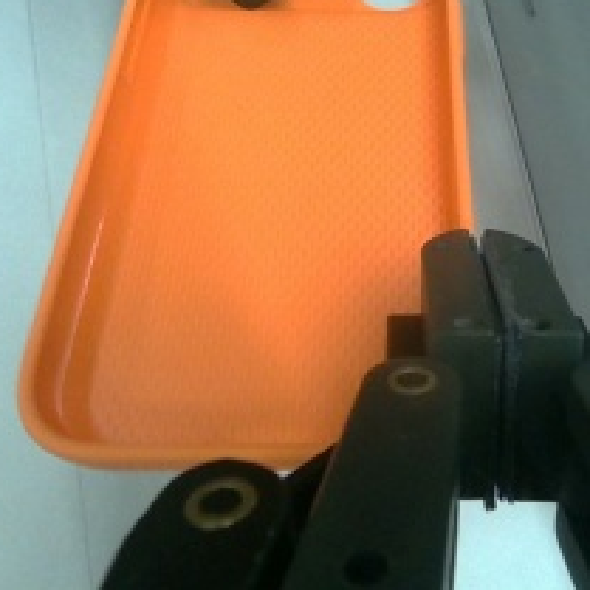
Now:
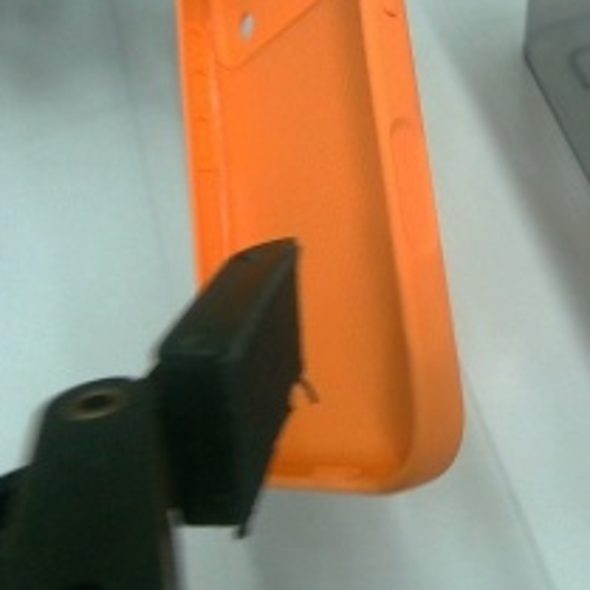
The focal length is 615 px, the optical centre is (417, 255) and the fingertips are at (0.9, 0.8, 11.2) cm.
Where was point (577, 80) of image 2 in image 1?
[522, 3]
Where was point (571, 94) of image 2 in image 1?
[514, 16]
